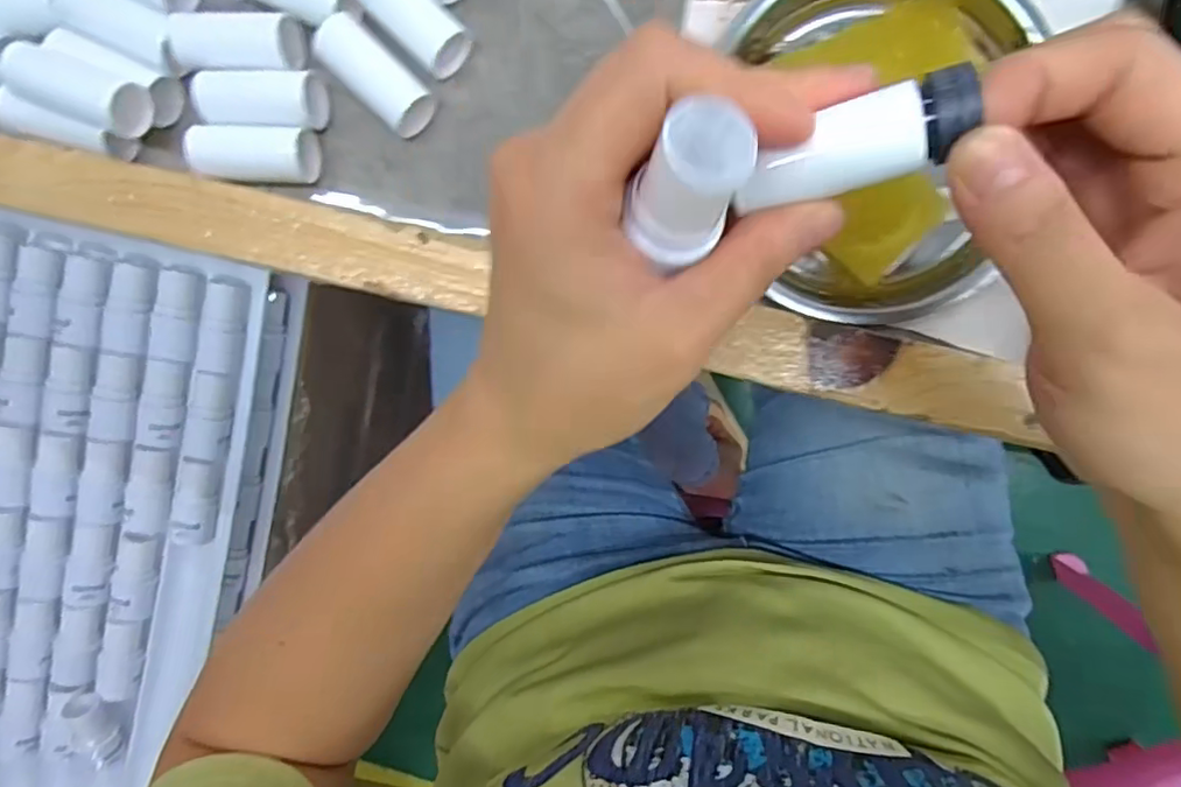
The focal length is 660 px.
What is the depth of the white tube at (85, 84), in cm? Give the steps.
Edge pixels: (0, 57), (154, 120)
Physical size ≈ 6.4 cm
Size in pixels = sqrt((154 - 0)^2 + (120 - 57)^2) = 166 px
Depth = focal length * physical size / size in pixels = 660 * 6.4 / 166 = 25.4 cm
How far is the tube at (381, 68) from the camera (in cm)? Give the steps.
Edge pixels: (320, 24), (426, 128)
Physical size ≈ 5.9 cm
Size in pixels = sqrt((426 - 320)^2 + (128 - 24)^2) = 148 px
Depth = focal length * physical size / size in pixels = 660 * 5.9 / 148 = 26.3 cm
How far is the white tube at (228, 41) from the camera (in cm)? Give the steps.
Edge pixels: (167, 42), (306, 40)
Physical size ≈ 5.5 cm
Size in pixels = sqrt((306 - 167)^2 + (42 - 40)^2) = 139 px
Depth = focal length * physical size / size in pixels = 660 * 5.5 / 139 = 26.1 cm
